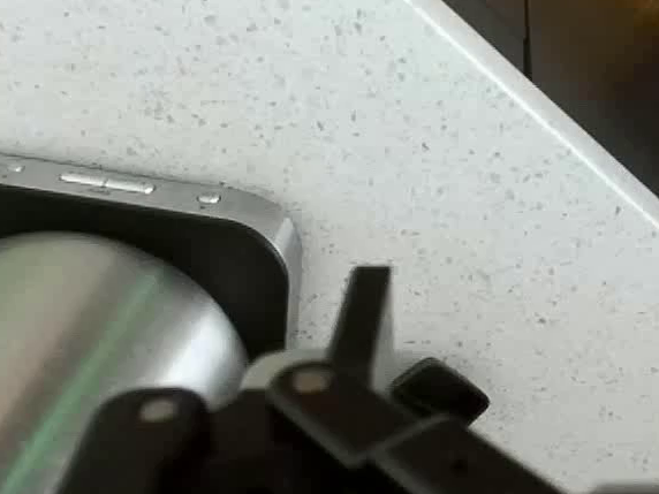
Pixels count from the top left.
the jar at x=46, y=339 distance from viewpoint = 33 centimeters
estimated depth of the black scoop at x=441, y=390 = 41 centimeters
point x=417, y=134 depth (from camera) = 37 centimeters
